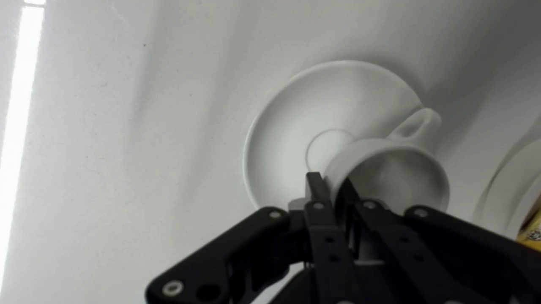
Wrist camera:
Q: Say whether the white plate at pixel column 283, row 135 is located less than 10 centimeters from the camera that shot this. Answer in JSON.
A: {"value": false}
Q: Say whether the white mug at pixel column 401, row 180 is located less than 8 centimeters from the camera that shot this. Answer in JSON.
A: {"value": false}
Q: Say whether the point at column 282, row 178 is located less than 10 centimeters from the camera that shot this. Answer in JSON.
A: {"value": false}
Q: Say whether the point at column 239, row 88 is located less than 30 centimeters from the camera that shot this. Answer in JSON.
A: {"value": true}
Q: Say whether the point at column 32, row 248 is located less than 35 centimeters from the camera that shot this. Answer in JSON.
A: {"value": true}
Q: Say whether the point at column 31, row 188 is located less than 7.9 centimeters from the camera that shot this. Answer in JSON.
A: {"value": false}
